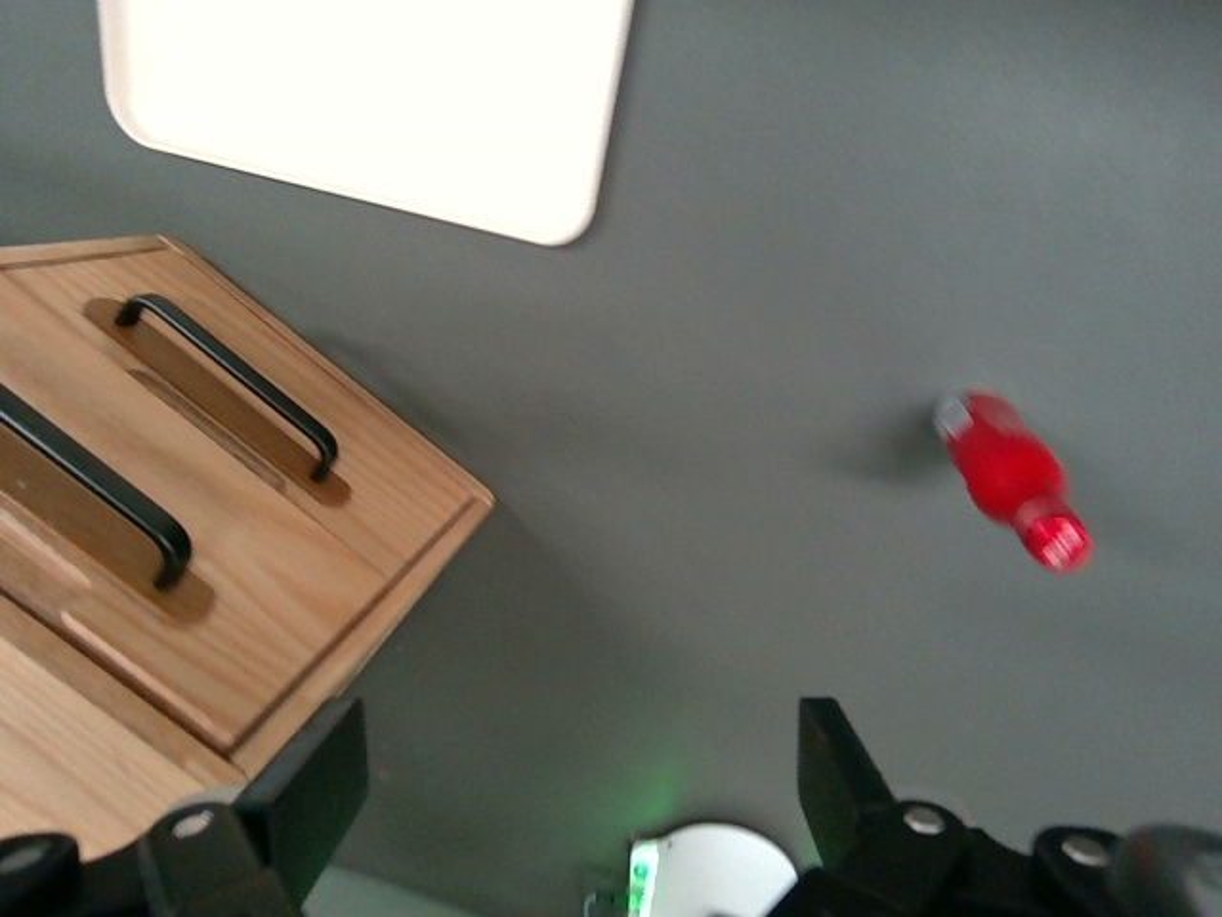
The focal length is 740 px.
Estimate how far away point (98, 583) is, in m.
0.34
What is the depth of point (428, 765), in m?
0.76
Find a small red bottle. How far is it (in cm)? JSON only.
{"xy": [1012, 472], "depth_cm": 40.6}
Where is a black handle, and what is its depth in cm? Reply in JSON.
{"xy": [172, 539], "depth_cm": 35.1}
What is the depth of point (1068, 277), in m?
0.48
